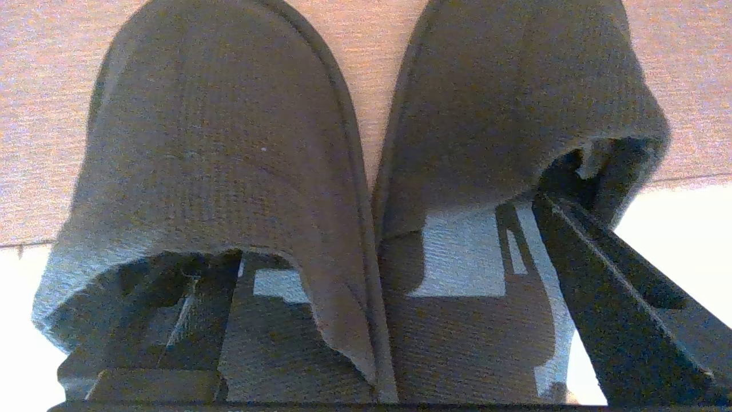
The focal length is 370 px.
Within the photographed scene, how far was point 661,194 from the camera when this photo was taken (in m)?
0.188

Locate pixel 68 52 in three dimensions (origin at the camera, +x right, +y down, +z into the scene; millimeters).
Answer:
(-145, -75, 178)

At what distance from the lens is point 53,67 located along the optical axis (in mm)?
176

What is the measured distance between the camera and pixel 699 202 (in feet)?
0.618

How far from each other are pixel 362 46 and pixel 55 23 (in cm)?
15.1

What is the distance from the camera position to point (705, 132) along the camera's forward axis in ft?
0.660

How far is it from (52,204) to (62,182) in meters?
0.011

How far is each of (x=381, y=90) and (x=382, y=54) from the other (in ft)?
0.068

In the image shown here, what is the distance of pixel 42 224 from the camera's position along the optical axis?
0.162m

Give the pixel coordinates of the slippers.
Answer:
(229, 159)

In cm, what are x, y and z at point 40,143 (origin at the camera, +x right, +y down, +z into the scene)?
(-15.1, -2.9, 16.9)

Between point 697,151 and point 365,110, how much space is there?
0.180 m

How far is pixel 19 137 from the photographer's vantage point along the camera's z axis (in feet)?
0.554

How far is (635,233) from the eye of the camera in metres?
0.182

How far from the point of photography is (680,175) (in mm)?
193
